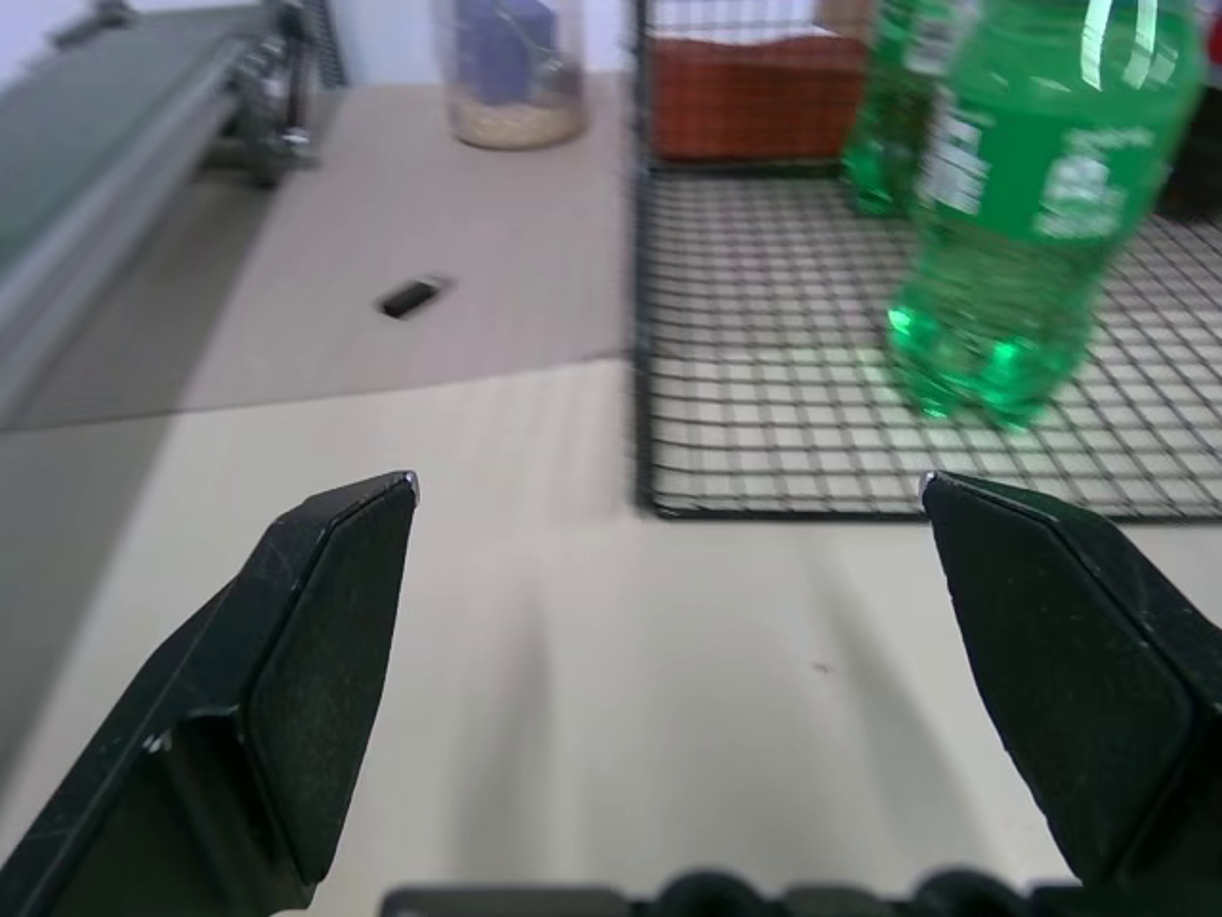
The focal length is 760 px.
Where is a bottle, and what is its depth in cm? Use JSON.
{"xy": [1066, 100], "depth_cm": 18.1}
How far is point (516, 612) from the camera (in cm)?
20.5
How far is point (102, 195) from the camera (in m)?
0.26
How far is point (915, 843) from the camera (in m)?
0.15
